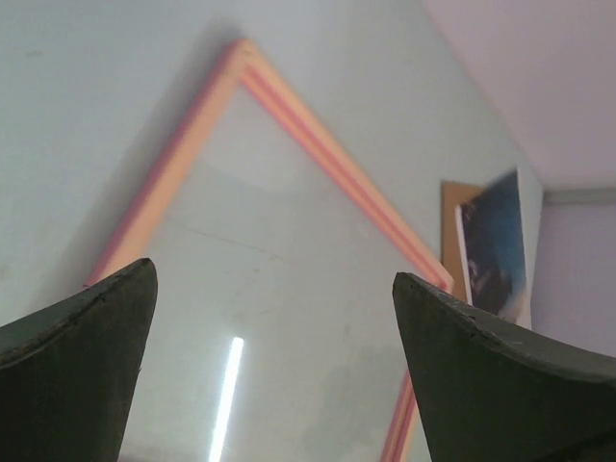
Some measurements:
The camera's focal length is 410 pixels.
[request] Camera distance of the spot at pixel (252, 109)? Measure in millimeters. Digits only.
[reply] 356
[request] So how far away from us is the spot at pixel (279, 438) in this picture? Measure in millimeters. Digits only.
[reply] 381
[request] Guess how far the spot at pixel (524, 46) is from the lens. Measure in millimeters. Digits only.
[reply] 591
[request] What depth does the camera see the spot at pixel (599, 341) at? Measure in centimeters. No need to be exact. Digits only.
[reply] 85
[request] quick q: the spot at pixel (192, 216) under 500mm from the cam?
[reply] Yes
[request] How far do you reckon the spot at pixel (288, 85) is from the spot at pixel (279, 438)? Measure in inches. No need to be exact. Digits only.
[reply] 13
